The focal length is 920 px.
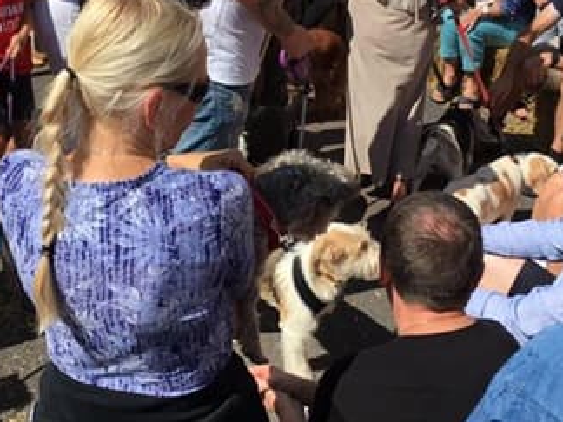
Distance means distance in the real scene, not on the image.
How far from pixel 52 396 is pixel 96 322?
1.02ft

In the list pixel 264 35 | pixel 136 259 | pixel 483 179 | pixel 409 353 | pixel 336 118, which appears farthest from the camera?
pixel 336 118

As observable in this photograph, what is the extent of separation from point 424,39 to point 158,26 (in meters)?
3.40

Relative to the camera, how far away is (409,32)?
5.11 m

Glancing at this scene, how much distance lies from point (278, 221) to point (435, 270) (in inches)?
70.2

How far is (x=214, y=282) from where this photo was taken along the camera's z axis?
2057mm

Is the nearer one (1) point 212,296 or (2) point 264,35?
(1) point 212,296

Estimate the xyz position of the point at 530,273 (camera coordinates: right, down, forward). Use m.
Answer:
(1.06, 0.27, 3.97)

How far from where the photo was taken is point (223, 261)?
6.71 ft

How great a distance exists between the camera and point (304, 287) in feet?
13.0

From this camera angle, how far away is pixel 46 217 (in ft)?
6.40

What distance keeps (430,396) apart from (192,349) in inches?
24.3

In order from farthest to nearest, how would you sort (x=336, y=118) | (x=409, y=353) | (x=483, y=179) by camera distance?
(x=336, y=118) → (x=483, y=179) → (x=409, y=353)

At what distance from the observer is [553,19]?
20.6 ft

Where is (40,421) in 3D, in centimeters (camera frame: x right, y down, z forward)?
(-60, 52, 228)

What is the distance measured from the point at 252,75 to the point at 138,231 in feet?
7.10

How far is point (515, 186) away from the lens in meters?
4.99

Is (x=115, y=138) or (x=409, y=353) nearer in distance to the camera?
(x=115, y=138)

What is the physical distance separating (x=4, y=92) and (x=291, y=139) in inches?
82.1

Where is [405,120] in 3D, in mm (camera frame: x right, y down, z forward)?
(730, -533, 5423)

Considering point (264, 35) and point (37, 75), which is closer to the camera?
point (264, 35)

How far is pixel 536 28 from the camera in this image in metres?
6.40

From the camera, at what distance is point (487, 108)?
6.54 metres
